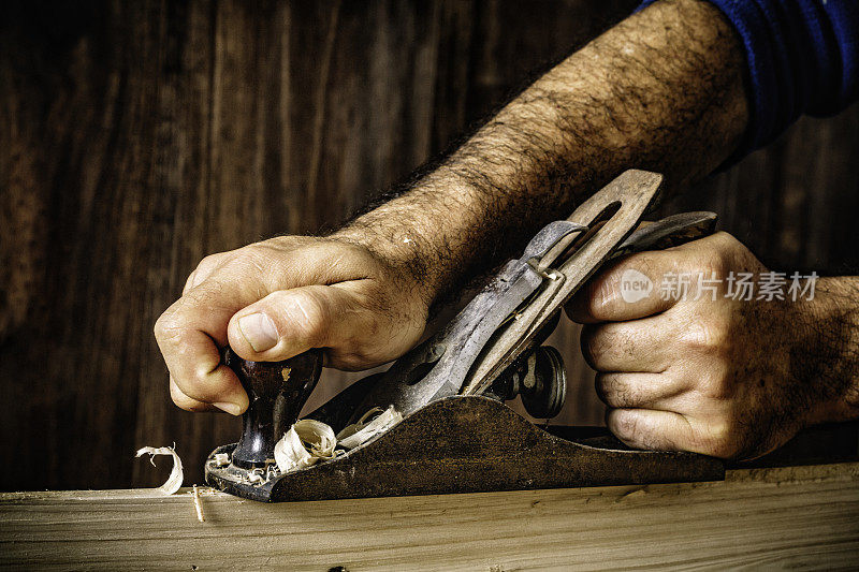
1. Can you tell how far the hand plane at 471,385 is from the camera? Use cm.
42.5 centimeters
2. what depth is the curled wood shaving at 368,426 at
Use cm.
41.3 centimeters
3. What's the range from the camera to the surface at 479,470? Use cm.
40.1 centimeters
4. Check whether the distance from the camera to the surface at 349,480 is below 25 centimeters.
nope
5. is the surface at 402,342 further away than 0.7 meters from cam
nope
